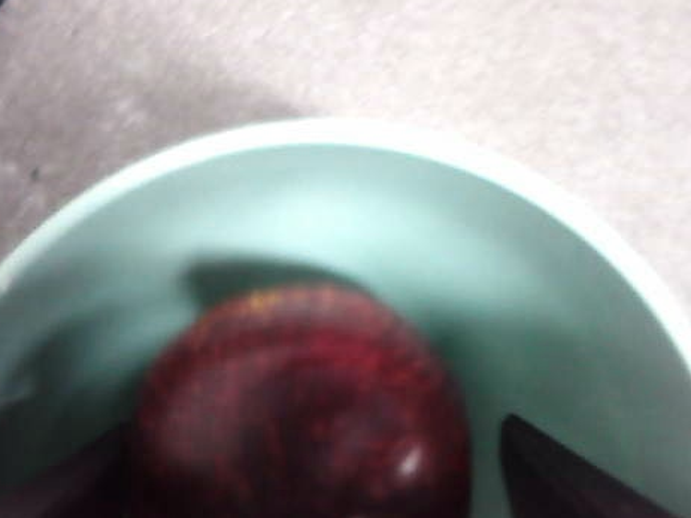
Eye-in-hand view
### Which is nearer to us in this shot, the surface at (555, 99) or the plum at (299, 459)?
the plum at (299, 459)

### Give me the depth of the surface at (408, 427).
9.7 centimetres

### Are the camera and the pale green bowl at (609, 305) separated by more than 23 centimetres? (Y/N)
N

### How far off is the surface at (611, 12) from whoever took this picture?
16.9 centimetres

